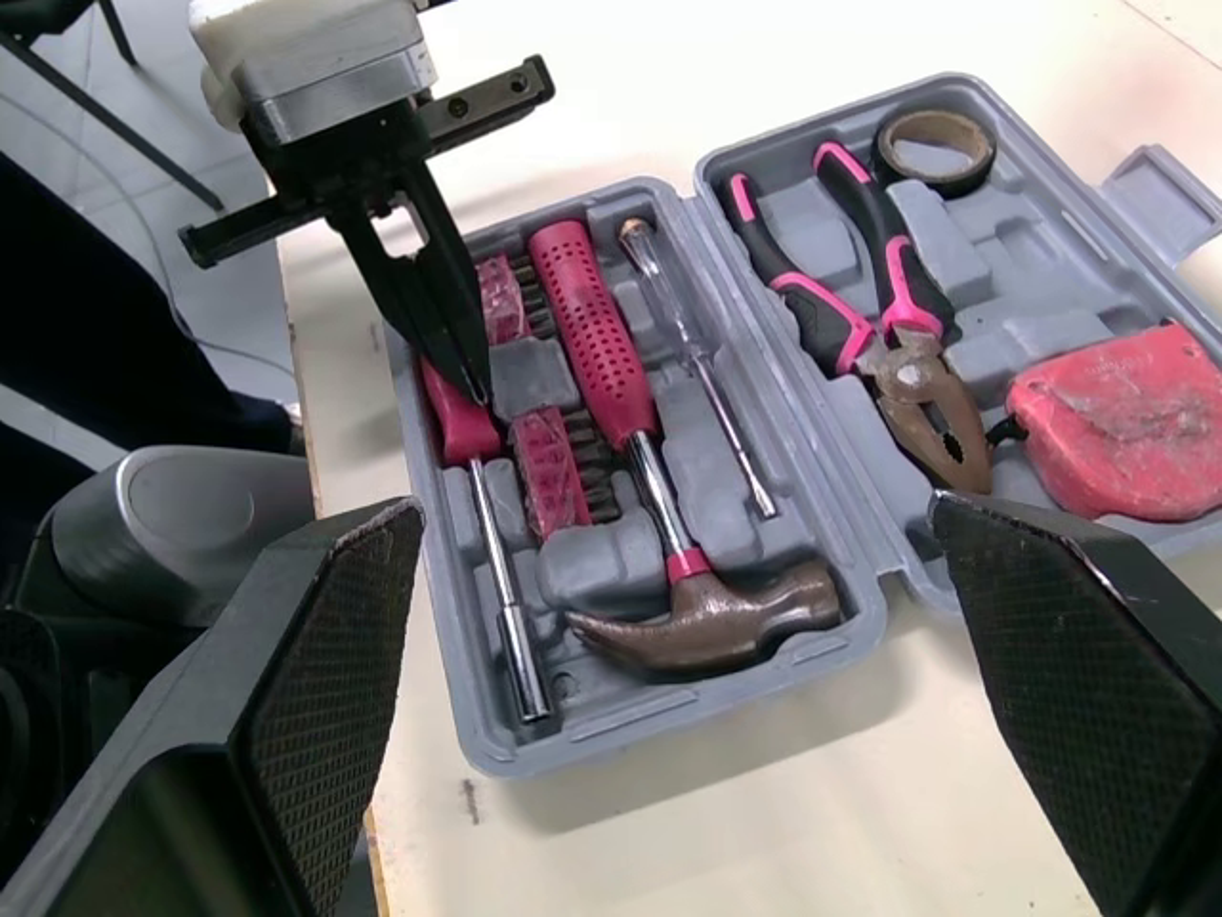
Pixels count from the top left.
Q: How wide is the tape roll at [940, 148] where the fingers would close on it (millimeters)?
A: 44 millimeters.
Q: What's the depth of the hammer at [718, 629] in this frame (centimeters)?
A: 20.7 centimeters.
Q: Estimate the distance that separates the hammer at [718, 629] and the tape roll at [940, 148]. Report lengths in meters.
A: 0.211 meters.
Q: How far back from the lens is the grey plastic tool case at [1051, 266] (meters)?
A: 0.252 meters.
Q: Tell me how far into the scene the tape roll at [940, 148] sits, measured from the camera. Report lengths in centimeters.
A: 28.6 centimeters.
